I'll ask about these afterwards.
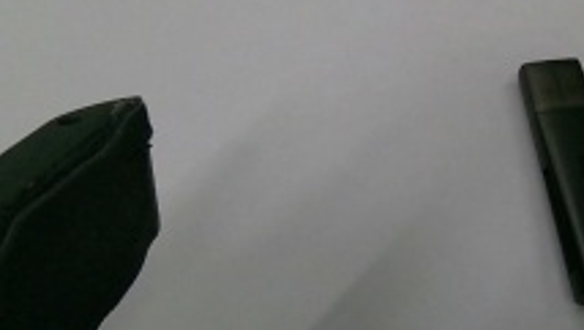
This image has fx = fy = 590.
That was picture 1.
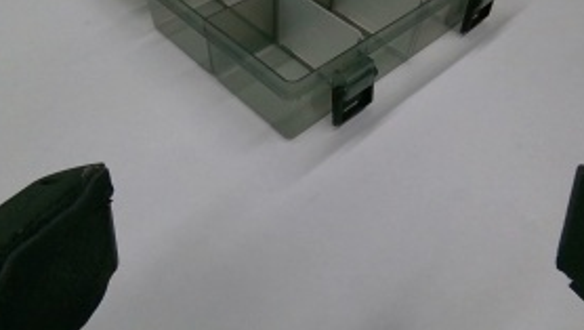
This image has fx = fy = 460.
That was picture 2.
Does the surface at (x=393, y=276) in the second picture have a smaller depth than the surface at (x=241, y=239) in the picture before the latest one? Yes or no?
no
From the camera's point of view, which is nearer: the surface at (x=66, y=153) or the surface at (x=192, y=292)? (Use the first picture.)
surface at (x=66, y=153)
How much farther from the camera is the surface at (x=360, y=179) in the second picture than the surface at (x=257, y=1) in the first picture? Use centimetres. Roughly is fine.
4
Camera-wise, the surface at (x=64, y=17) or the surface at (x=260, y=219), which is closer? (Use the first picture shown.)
surface at (x=260, y=219)
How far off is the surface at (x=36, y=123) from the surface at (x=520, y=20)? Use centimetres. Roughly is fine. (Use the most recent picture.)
30
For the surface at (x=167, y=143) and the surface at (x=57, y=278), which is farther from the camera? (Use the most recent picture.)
surface at (x=167, y=143)
